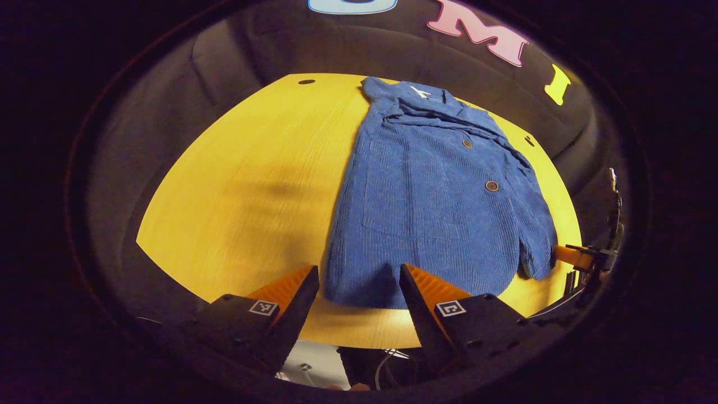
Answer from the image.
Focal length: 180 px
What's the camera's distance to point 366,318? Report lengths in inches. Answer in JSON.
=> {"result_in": 5.3}
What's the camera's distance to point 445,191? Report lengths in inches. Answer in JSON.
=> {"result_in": 8.1}
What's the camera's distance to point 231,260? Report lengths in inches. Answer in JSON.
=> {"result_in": 6.0}
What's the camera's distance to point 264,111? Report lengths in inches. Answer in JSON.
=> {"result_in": 12.4}
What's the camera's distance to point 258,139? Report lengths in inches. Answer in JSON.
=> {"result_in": 10.0}
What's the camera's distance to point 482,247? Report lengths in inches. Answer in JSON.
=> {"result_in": 6.6}
